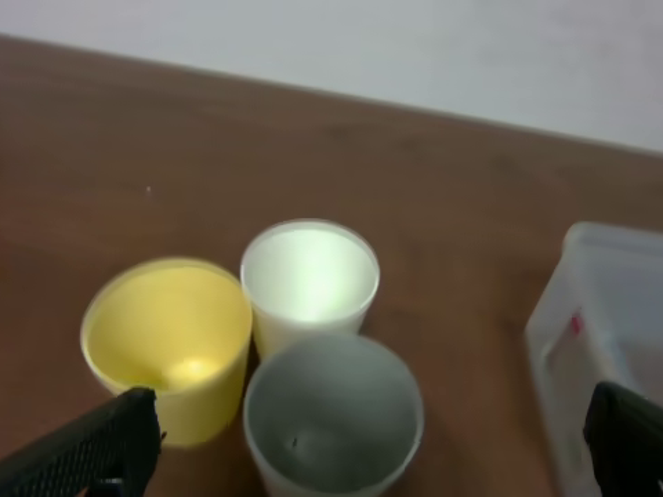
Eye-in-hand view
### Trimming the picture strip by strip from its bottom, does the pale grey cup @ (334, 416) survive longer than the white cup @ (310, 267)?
no

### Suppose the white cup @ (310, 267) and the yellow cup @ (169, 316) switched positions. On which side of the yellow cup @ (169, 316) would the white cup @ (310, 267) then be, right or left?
left

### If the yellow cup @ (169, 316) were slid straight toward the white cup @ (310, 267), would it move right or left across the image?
right

